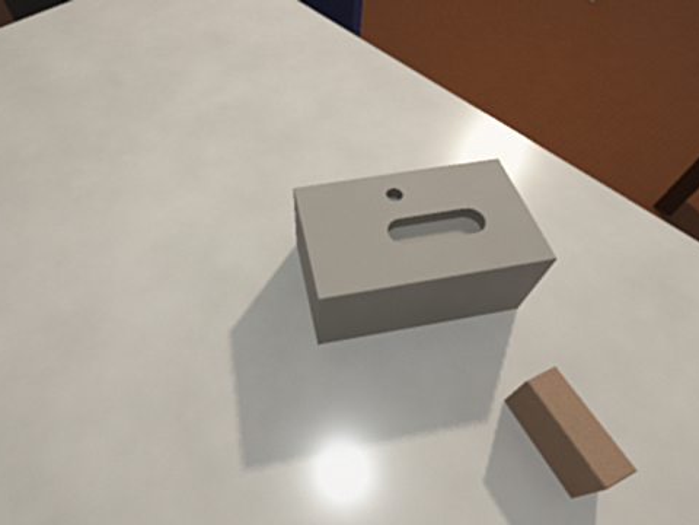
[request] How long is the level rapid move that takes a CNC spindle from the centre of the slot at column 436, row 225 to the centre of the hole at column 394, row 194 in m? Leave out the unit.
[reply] 0.036
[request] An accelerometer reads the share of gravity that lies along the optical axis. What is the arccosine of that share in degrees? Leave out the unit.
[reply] 33
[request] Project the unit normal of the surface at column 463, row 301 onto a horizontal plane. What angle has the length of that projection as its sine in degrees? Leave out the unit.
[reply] 90
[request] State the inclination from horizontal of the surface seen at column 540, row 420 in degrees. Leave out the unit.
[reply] 90
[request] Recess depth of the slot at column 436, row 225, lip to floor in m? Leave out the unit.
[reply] 0.010
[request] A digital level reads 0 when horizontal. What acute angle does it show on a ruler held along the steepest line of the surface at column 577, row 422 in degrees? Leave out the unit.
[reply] 0
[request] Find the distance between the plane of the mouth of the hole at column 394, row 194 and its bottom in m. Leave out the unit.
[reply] 0.009
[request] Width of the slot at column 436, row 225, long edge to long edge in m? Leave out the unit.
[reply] 0.020
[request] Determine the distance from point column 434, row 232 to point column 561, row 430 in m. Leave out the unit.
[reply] 0.134
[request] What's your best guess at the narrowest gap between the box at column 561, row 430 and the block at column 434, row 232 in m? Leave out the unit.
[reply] 0.055
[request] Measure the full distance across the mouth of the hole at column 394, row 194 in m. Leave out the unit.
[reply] 0.011
